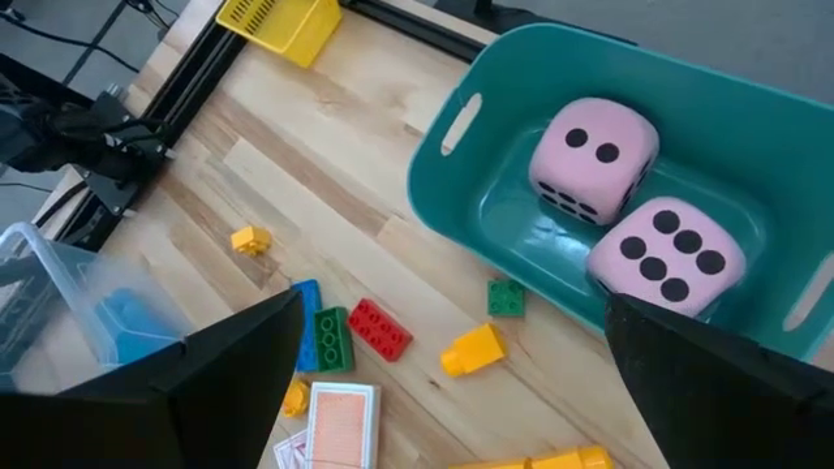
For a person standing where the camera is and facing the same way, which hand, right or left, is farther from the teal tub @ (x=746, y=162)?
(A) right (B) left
(B)
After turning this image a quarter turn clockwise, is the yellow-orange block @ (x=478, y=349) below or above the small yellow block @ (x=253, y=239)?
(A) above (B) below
(B)
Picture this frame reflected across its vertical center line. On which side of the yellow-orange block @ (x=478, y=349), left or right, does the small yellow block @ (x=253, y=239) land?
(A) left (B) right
(B)
